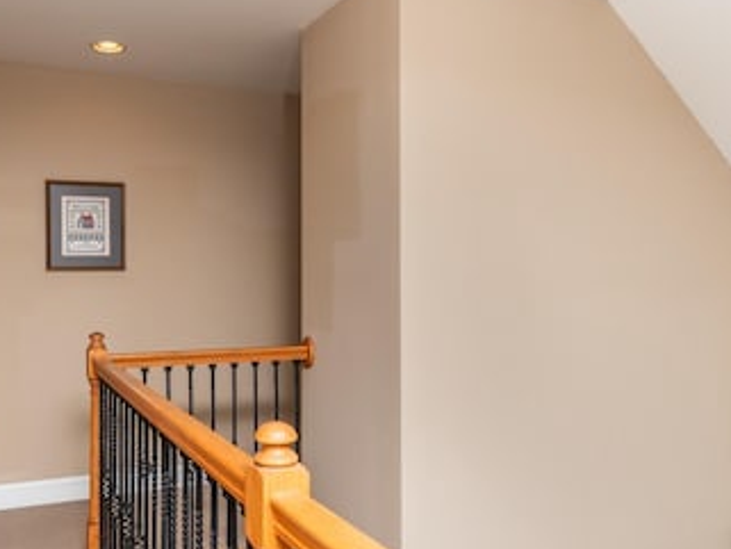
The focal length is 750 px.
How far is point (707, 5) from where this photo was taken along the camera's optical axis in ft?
9.71

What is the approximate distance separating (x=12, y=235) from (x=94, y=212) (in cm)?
44

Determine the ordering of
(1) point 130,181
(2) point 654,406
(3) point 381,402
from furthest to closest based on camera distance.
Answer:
1. (1) point 130,181
2. (2) point 654,406
3. (3) point 381,402

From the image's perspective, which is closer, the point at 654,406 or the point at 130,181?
the point at 654,406

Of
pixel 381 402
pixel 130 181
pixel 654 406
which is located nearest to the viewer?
pixel 381 402

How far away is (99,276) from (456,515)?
2.28m

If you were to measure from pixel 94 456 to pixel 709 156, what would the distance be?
2864 millimetres

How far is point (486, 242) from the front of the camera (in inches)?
113

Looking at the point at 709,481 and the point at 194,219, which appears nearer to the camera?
the point at 709,481

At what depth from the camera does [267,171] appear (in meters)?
4.47

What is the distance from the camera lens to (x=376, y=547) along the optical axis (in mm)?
917

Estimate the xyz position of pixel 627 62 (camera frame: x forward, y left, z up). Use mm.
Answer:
(3223, -1045, 863)

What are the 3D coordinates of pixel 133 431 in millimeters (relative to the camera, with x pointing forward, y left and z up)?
(2123, 687, -463)

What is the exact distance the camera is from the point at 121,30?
328 centimetres

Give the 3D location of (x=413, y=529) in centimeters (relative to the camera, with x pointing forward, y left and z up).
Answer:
(268, -16, -90)

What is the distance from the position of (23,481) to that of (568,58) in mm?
3264

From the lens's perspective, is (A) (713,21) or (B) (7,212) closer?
(A) (713,21)

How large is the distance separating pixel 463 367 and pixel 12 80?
271cm

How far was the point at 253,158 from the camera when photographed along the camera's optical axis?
174 inches

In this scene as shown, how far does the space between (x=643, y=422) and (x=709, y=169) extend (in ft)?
3.70

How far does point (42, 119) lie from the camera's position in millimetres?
3750

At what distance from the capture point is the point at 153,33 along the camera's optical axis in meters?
3.34

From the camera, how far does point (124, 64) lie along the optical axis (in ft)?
12.5
